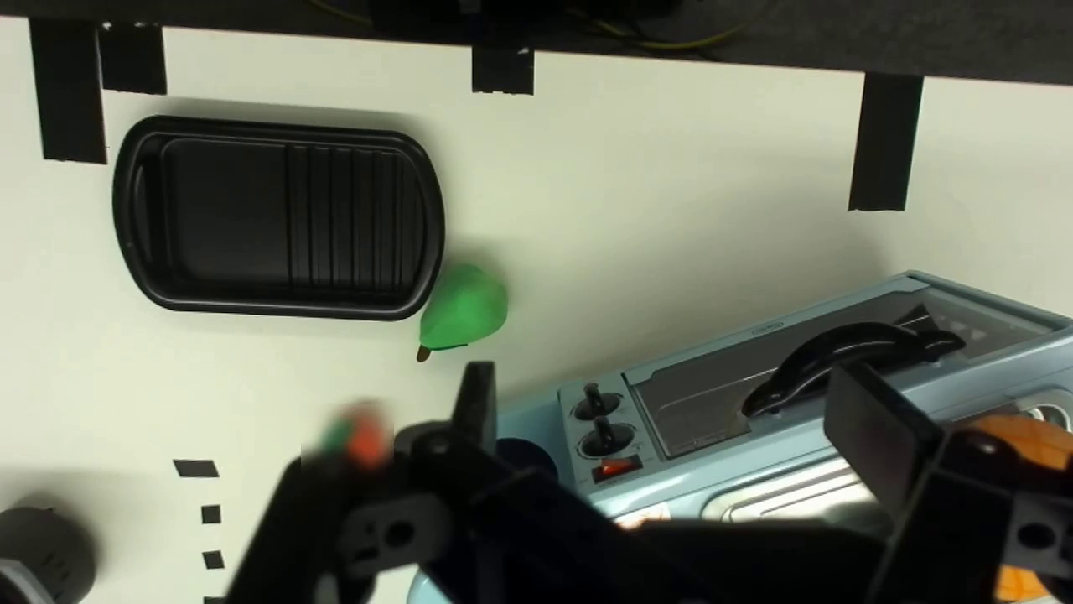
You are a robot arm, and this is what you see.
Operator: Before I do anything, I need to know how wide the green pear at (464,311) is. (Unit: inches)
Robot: I'd put it at 2.4 in.
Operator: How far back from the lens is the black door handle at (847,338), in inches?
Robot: Close to 14.6 in.
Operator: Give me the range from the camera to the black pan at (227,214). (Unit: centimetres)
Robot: The black pan at (227,214) sits about 51.0 cm away.
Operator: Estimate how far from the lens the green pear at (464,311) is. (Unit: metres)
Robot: Roughly 0.488 m from the viewpoint.
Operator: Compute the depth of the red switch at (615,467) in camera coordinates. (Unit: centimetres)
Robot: 38.0 cm or so.
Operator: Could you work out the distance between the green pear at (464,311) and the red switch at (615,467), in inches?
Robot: I'd say 7.0 in.
